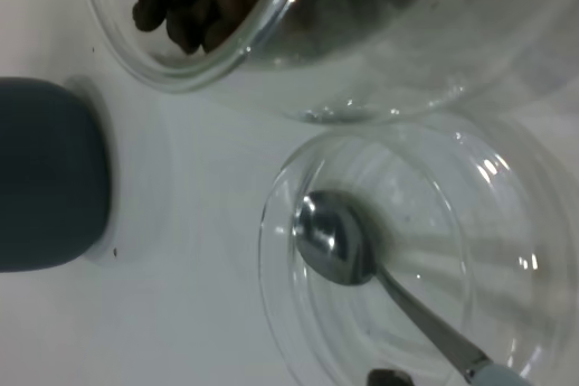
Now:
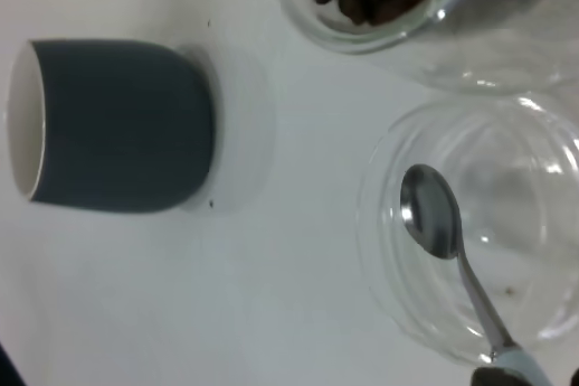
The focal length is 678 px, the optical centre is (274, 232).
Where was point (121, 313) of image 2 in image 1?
[42, 374]
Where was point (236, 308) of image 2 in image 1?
[152, 366]
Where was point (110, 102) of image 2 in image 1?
out of view
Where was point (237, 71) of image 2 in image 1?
[126, 105]
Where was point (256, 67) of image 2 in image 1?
[144, 100]
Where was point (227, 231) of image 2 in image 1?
[135, 281]
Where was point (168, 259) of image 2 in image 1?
[81, 313]
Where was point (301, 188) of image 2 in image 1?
[202, 231]
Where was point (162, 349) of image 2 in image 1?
out of view
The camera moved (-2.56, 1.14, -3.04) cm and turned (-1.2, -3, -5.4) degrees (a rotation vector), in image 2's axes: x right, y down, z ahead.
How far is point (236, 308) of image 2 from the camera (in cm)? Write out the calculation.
Same point in image 1: (152, 366)
Lens distortion: small
Without the rotation = (152, 366) rotated by (1.2, 3, 5.4) degrees = (177, 340)
Parallax in x = 177 − 236 = -59 px
Pixels from centre = 177 − 274 = -97 px
Depth = (focal length × move right − pixels from centre × move ahead) ÷ parallax = (678 × (-2.56) − (-97) × (-3.04)) ÷ (-59) = (-1735.68 − 294.88) ÷ (-59) = -2030.56 ÷ (-59) = 34.4 cm
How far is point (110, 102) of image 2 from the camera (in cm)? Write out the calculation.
Same point in image 1: out of view, so can't triangulate
Depth by eye ≈ 31.8 cm
